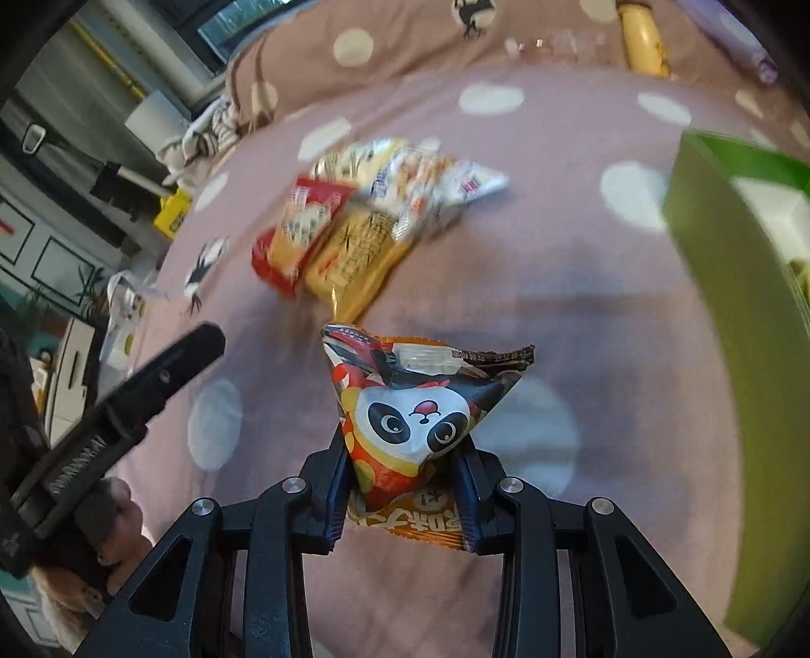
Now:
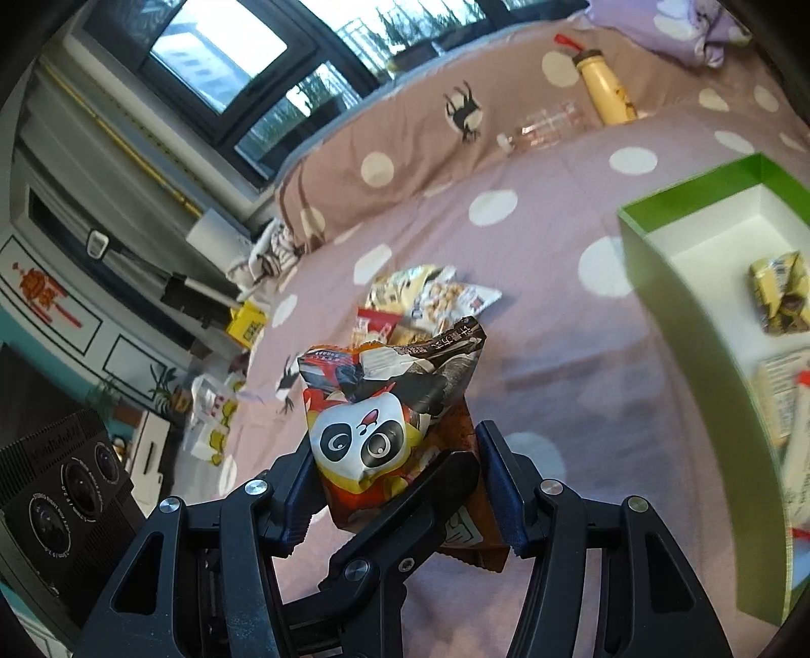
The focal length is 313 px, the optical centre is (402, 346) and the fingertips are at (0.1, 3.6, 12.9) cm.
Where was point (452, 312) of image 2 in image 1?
[435, 189]
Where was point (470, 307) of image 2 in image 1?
[459, 189]
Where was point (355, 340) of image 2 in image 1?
[287, 215]
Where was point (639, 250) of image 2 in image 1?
[697, 191]
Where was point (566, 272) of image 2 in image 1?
[584, 184]
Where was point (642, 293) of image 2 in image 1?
[680, 235]
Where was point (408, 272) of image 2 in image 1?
[372, 142]
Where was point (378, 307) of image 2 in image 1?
[325, 178]
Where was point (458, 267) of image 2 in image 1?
[443, 143]
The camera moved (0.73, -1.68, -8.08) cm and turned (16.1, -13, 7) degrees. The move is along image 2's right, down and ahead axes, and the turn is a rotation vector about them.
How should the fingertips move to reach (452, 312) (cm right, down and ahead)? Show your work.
Same point in image 1: (435, 189)
Lens distortion: small
Corrected for the turn = (435, 189) rotated by (-16.1, 13, -7) degrees = (490, 277)
Parallax in x = 490 − 452 = 38 px
Pixels from centre = 490 − 402 = 88 px
Depth = (focal length × move right − pixels from centre × move ahead) ÷ parallax = (313 × 0.73 − 88 × (-8.08)) ÷ 38 = (228.49 − (-711.04)) ÷ 38 = 939.53 ÷ 38 = 24.7 cm
Right of the camera = (x − centre x) × depth ÷ focal length = (452 − 402) × 24.7 ÷ 313 = 3.9 cm
Down from the camera = (y − centre y) × depth ÷ focal length = (312 − 346) × 24.7 ÷ 313 = -2.7 cm
Offset = (right, down, depth) − fingertips = (3.9, -2.7, 24.7) − (0.1, 3.6, 12.9) = (3.8, -6.3, 11.8) cm
Would closing now pinch that exact spot? no
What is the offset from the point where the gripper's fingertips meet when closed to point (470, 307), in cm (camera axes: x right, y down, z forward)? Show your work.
Same point in image 1: (459, 189)
Lens distortion: large, but it has little effect on this depth
Corrected for the turn = (459, 189) rotated by (-16.1, 13, -7) degrees = (513, 272)
Parallax in x = 513 − 470 = 43 px
Pixels from centre = 513 − 402 = 111 px
Depth = (focal length × move right − pixels from centre × move ahead) ÷ parallax = (313 × 0.73 − 111 × (-8.08)) ÷ 43 = (228.49 − (-896.88)) ÷ 43 = 1125.37 ÷ 43 = 26.2 cm
Right of the camera = (x − centre x) × depth ÷ focal length = (470 − 402) × 26.2 ÷ 313 = 5.7 cm
Down from the camera = (y − centre y) × depth ÷ focal length = (307 − 346) × 26.2 ÷ 313 = -3.3 cm
Offset = (right, down, depth) − fingertips = (5.7, -3.3, 26.2) − (0.1, 3.6, 12.9) = (5.6, -6.9, 13.3) cm
Would closing now pinch that exact spot? no
